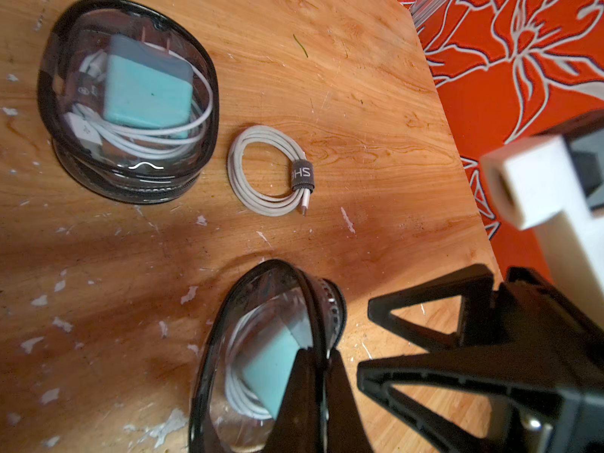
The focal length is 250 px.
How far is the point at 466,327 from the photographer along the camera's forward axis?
0.157m

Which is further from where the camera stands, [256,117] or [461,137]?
[461,137]

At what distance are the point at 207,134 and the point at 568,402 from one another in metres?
0.199

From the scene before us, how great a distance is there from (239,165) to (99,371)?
0.437 feet

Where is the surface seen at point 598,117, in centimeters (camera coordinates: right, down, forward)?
(11.3, -3.9, 8.6)

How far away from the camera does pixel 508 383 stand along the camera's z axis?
88mm

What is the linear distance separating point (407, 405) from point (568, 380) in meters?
0.064

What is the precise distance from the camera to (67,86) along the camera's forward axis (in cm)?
13.2

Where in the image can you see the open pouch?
(255, 352)

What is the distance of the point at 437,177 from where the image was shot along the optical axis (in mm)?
402

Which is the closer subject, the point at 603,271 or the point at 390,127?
the point at 603,271

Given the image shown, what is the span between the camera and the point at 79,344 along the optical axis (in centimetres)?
13.0

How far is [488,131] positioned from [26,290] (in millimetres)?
698

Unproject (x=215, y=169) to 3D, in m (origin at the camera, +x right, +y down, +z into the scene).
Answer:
(-0.062, -0.039, 0.190)

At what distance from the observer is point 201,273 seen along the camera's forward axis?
16.7 centimetres

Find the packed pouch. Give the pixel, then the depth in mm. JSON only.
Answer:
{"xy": [127, 98], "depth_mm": 144}

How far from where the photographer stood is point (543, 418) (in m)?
0.088

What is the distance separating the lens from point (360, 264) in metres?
0.250

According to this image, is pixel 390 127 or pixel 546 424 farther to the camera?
pixel 390 127
